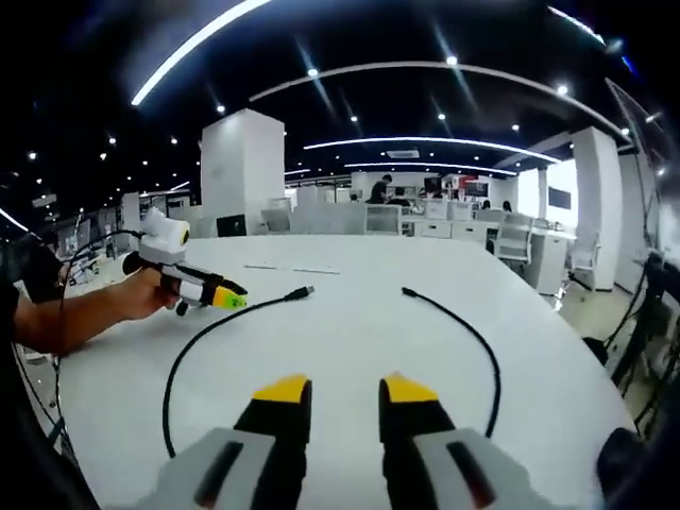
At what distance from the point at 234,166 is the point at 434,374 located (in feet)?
11.050

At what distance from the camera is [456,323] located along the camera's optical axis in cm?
27.3

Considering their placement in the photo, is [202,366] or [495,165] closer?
[202,366]

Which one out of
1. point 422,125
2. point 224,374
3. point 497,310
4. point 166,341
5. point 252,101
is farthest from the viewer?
point 422,125

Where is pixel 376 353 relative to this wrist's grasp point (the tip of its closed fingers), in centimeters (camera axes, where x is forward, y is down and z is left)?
(10.2, 3.6, -2.5)

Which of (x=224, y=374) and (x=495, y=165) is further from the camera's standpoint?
(x=495, y=165)

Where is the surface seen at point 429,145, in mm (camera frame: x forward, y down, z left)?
(4742, -3152, -2188)

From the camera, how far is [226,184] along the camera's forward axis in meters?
2.791

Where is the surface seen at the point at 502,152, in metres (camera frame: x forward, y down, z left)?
(4.277, -3.143, -4.263)

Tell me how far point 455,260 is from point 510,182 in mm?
7005

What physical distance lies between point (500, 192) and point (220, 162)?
23.294ft

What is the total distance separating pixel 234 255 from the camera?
2.487ft

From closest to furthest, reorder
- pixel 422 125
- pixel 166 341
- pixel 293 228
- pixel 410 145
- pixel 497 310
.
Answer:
1. pixel 166 341
2. pixel 497 310
3. pixel 293 228
4. pixel 422 125
5. pixel 410 145

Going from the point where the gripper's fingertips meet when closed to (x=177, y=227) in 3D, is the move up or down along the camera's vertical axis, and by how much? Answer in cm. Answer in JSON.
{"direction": "up", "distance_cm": 11.5}

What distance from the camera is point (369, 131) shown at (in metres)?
4.188

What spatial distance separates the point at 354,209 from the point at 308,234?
0.301 m

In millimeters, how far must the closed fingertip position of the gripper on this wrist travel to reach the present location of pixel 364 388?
73

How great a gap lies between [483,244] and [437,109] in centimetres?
270.3

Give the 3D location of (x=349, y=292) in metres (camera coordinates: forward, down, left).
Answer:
(0.402, 0.043, -0.010)

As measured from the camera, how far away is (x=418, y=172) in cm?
541.2

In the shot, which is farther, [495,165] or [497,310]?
[495,165]

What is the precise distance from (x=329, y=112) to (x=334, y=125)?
63.2 cm

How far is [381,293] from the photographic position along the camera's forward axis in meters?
0.389

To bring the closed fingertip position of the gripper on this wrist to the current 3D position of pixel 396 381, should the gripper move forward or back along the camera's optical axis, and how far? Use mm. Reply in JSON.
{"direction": "back", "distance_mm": 32}

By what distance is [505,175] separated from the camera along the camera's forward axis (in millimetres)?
5022

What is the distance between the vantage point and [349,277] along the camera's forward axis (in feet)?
1.568

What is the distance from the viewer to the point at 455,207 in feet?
7.870
